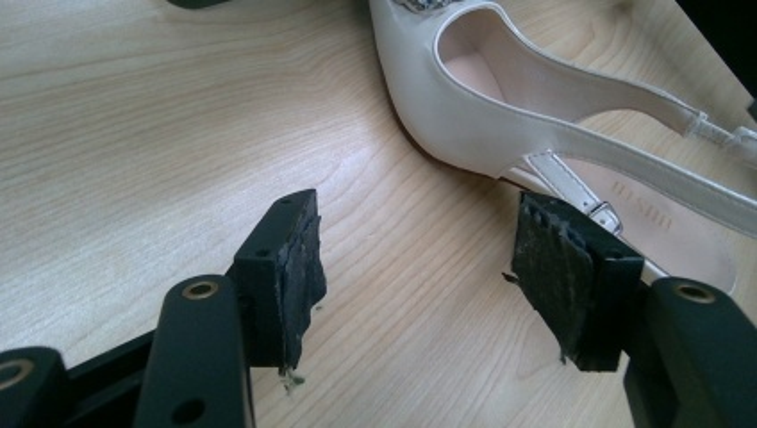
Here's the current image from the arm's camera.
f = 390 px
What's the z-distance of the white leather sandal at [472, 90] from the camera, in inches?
About 6.6 inches
